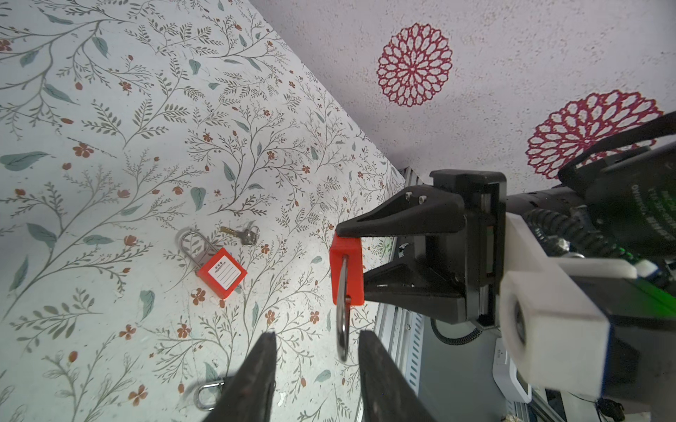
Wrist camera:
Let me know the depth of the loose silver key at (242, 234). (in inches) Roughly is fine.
The z-distance from the camera to the loose silver key at (242, 234) is 13in.
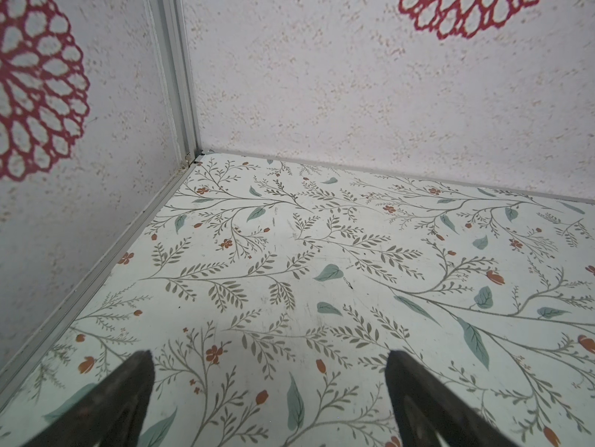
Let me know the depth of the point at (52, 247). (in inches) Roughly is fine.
The z-distance from the camera to the point at (52, 247) is 9in.
